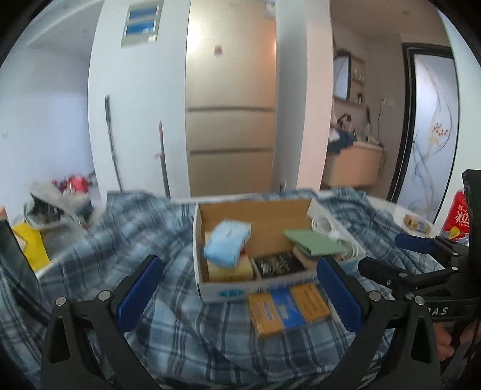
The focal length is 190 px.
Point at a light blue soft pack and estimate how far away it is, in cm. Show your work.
Location: (226, 243)
Endpoints: (210, 234), (242, 248)
Size in pixels = √((242 − 210)² + (248 − 234)²) = 35 px
Real size ≈ 4.4 cm
Distance = focal length × real size ÷ size in pixels = 190 × 4.4 ÷ 35 = 23.9 cm
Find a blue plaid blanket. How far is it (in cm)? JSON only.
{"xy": [184, 339], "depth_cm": 14.4}
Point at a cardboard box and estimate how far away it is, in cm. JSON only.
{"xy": [269, 217], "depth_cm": 37.2}
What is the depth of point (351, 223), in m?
0.354
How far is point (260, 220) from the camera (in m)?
0.367
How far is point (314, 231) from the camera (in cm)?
30.6
